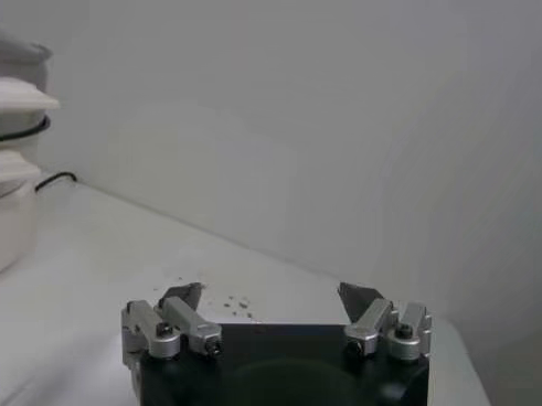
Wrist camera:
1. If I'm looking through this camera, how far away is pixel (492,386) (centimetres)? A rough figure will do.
55
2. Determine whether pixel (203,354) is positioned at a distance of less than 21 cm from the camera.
yes
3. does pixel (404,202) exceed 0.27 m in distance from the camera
yes
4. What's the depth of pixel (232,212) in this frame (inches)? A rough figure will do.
23
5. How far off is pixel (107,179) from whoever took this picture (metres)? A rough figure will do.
0.61
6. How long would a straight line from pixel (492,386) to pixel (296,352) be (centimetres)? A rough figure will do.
56
